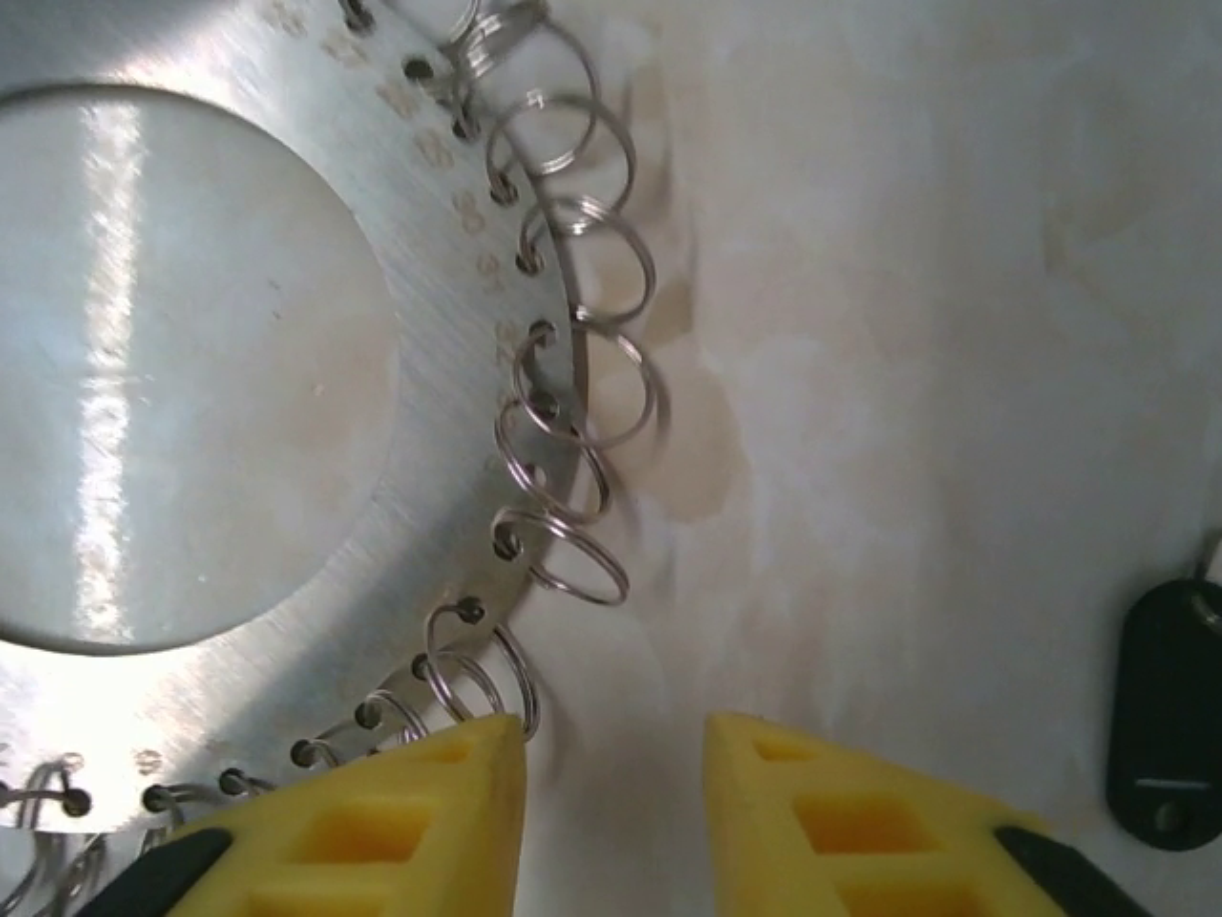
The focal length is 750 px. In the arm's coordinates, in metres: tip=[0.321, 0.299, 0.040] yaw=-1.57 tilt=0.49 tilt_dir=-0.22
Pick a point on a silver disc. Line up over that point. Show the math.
Silver disc: pixel (270, 306)
Going straight down, the gripper lands at: (593, 686)
Gap right in the image ≈ -0.051 m
Gap up in the image ≈ 0.061 m
Image right, in the arm's axes = (cos(yaw), sin(yaw)) = (cos(-1.57), sin(-1.57)) = (0.001, -1.000)
Image up, in the arm's axes = (-sin(yaw), cos(yaw)) = (1.000, 0.001)
Move = gap right × image right + gap up × image up = -0.051 × (0.001, -1.000) + 0.061 × (1.000, 0.001) = (0.061, 0.051) m
Goal = tip + move = (0.321, 0.299) + (0.061, 0.051) = (0.382, 0.350) m
Distance to move = √(0.061² + 0.051²) = 0.080 m
Lined up before the move (within 0.02 m)? 0.080 ≥ 0.02, so no
